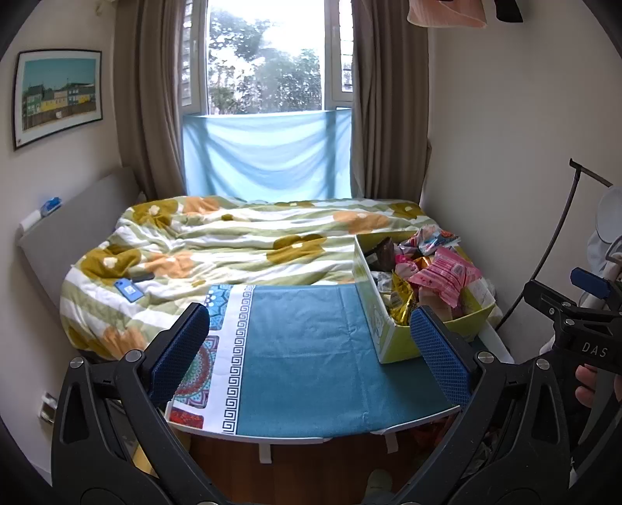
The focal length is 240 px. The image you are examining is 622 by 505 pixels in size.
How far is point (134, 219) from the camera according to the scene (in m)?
1.013

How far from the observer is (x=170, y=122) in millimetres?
1183

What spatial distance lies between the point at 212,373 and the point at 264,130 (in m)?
1.485

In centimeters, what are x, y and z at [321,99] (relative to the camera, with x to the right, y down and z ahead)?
(6.8, -95.2, 144.2)

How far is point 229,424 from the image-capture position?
0.296 meters

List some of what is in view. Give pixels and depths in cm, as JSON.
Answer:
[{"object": "box", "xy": [392, 338], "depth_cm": 35.3}, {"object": "pink packet", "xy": [447, 275], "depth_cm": 38.8}]

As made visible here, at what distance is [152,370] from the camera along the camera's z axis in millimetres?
62

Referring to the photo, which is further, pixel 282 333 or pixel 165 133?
pixel 165 133

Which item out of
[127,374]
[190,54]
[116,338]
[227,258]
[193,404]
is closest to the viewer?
[127,374]

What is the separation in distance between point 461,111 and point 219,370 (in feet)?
4.920

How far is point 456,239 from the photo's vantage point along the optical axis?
50.6 cm

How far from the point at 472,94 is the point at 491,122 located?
0.221 m

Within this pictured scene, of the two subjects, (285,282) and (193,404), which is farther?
(285,282)

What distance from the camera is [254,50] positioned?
120.4cm

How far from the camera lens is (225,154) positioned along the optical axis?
1.519 meters

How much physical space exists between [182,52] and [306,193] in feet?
4.583

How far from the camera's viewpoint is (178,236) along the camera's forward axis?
1.122 metres

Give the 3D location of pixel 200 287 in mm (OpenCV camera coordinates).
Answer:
(-423, 186, 836)
